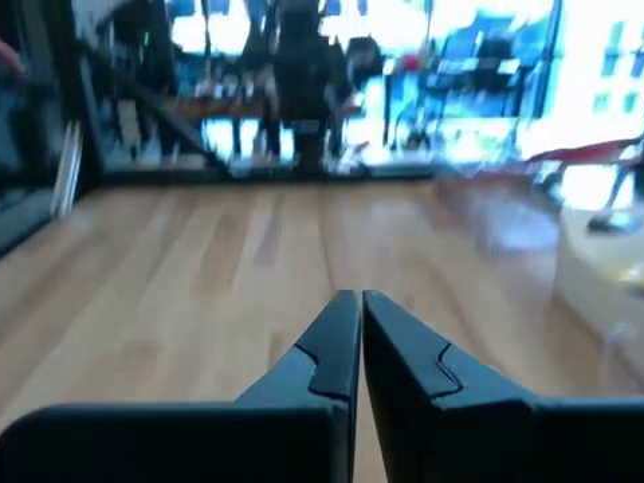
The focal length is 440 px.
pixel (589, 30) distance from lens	143.8 inches.
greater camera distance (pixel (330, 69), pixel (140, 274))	Pixel (330, 69).
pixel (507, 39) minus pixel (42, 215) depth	113.4 inches.
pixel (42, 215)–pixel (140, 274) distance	10.6 inches.
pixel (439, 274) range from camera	18.3 inches.
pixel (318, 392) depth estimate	2.4 inches.
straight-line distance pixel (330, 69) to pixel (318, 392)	22.8 inches.
